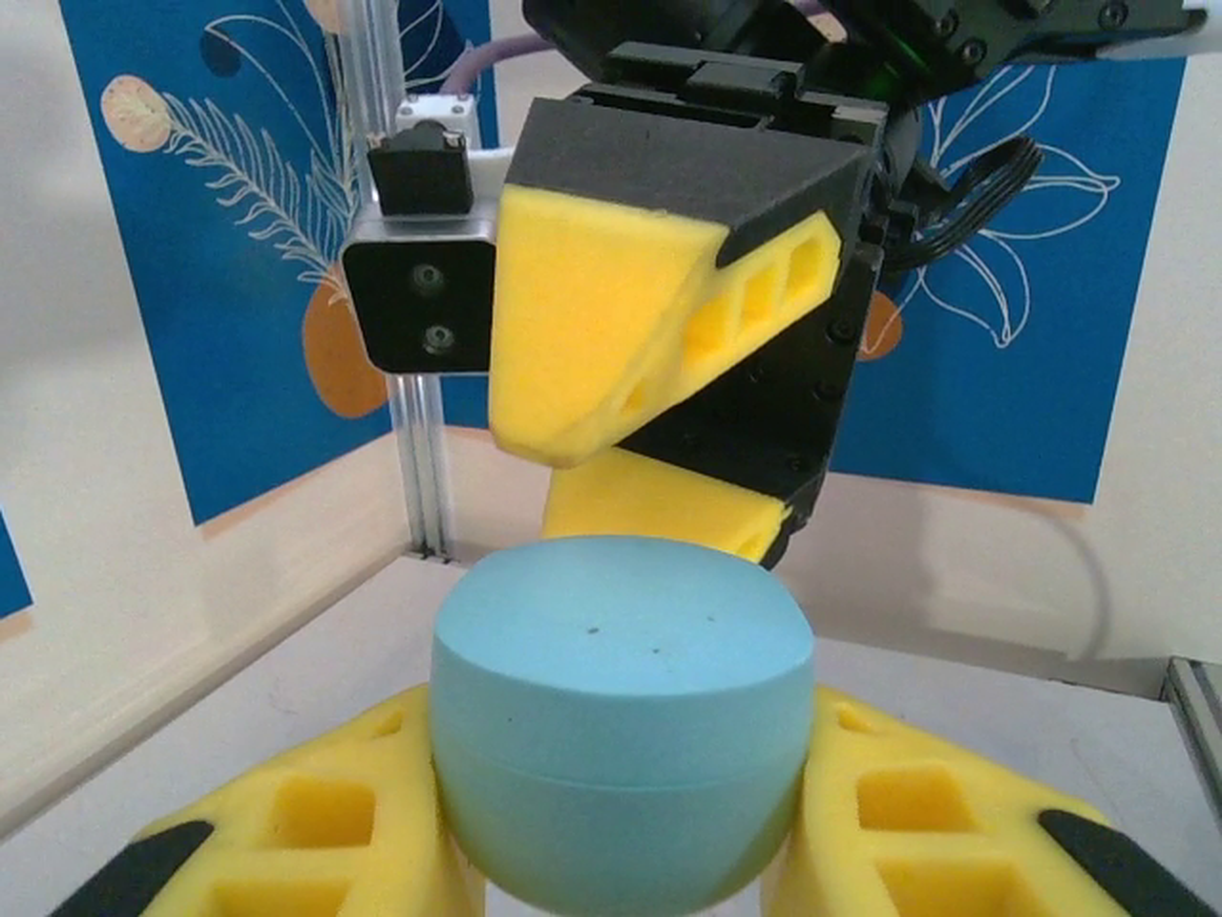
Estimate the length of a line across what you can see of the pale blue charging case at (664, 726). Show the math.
Real span ≈ 3.6 cm
Endpoints: (432, 726), (810, 726)
Span in the image = 810 - 432 = 378 px
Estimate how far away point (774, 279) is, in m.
0.113
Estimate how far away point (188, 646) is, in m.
0.613
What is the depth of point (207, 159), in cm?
58.4
